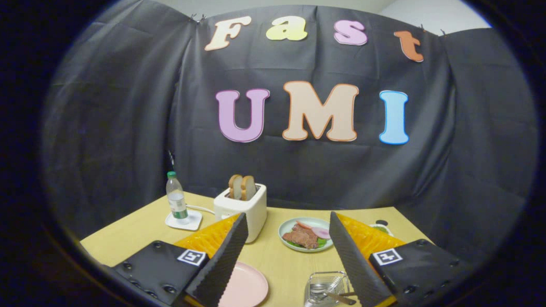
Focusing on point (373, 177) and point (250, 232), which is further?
point (373, 177)

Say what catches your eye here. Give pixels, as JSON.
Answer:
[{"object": "holder", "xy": [327, 286]}]

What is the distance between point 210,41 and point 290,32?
0.533 meters

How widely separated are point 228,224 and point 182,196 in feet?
1.664

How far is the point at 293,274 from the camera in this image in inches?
13.28

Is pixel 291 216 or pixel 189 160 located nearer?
pixel 291 216

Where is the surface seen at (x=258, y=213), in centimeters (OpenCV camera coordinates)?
(-5.2, 22.3, 52.0)

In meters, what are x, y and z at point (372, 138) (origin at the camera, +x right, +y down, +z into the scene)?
(0.460, -0.079, 0.698)

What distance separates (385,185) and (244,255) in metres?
0.708

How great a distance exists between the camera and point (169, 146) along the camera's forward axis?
3.120ft

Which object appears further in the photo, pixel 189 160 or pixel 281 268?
pixel 189 160

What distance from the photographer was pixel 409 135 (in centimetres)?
63.9

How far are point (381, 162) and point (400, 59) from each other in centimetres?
67.2

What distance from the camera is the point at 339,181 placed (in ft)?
2.515

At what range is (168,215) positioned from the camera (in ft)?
1.769

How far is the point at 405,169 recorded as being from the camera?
643 millimetres

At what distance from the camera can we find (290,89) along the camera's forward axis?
0.757 meters

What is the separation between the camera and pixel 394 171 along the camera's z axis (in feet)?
2.188
